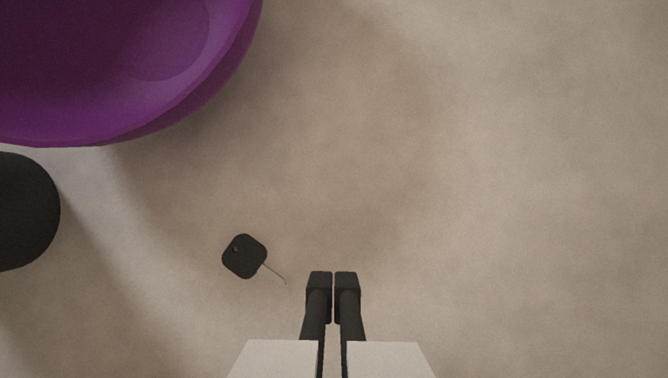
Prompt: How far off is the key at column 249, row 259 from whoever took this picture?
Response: 0.179 metres

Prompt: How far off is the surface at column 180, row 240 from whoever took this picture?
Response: 0.184 metres

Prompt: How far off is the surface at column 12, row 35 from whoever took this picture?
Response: 0.163 metres

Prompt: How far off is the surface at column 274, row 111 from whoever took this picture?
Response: 0.184 metres

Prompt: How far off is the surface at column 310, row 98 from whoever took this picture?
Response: 0.183 metres

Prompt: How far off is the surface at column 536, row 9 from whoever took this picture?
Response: 0.180 metres

